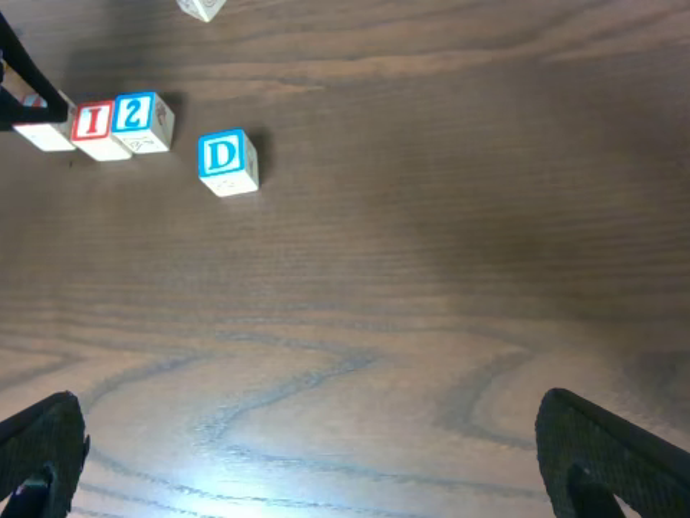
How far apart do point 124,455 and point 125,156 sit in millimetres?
201

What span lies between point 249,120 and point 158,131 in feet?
0.204

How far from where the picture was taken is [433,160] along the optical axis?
0.295m

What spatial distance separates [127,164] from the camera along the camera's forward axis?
0.324 metres

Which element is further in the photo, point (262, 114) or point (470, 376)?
point (262, 114)

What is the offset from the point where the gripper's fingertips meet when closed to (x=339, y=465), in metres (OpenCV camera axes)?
(0.006, 0.079, 0.163)

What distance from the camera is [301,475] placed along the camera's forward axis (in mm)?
258

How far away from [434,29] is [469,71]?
4.0 centimetres

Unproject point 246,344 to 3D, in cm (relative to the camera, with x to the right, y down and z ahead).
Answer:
(-6.0, 5.2, 28.0)

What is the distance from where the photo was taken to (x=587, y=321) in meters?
0.261

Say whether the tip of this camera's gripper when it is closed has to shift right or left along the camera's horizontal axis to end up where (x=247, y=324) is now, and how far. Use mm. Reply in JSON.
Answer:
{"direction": "left", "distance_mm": 51}

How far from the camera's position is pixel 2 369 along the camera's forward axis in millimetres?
297

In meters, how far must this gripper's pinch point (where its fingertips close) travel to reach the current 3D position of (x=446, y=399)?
0.182

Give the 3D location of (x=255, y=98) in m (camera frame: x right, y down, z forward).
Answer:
(-0.064, -0.113, 0.324)

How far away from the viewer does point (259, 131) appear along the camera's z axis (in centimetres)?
31.6

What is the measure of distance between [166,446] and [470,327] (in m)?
0.192

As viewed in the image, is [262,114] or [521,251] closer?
[521,251]

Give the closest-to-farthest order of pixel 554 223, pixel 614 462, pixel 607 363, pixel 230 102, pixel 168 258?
1. pixel 614 462
2. pixel 607 363
3. pixel 554 223
4. pixel 168 258
5. pixel 230 102

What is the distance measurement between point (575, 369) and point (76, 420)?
24.3 cm

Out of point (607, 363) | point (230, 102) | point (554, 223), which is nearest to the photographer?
point (607, 363)

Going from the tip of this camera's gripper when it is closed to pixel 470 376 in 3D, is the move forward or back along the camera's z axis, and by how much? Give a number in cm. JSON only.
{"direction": "forward", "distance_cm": 16.7}

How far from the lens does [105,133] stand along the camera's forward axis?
0.972 feet

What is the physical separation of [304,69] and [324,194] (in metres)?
0.096

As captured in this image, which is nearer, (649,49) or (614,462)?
(614,462)

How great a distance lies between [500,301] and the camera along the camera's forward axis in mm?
269

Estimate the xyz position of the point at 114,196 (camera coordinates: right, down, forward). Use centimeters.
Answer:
(-16.5, -4.5, 31.9)

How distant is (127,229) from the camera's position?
0.311 metres
